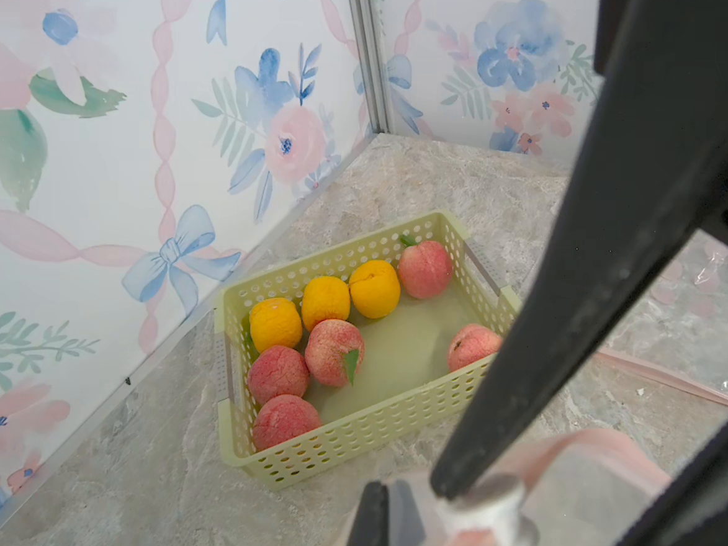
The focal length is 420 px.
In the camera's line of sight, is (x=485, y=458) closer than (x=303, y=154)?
Yes

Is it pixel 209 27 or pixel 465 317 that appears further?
pixel 209 27

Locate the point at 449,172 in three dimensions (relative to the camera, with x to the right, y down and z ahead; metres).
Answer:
(0.150, -0.164, 0.714)

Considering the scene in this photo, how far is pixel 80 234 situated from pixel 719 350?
692 millimetres

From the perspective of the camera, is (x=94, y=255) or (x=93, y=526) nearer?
(x=93, y=526)

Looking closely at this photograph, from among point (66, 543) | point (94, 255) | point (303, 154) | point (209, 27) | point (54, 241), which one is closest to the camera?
point (66, 543)

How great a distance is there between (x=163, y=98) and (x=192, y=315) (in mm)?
269

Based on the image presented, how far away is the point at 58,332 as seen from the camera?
0.485 m

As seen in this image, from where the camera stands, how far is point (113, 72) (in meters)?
0.469

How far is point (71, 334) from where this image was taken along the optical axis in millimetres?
496

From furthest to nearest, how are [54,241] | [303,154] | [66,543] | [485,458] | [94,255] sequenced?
[303,154], [94,255], [54,241], [66,543], [485,458]

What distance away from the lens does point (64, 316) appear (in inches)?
19.14

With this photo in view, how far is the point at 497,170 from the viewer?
2.266 feet

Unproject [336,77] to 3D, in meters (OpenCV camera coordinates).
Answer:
(-0.049, -0.335, 0.758)

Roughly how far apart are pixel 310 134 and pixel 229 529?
0.568m

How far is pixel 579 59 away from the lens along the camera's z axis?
0.627 m

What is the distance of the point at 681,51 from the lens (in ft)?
0.146

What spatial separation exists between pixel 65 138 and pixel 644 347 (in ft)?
2.106

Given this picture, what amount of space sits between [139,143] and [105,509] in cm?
37.0

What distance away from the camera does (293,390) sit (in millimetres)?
437

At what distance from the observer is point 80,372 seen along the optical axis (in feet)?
1.683

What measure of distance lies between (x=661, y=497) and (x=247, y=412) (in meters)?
0.401

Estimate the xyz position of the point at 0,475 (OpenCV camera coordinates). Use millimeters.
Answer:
(-379, 198, 466)
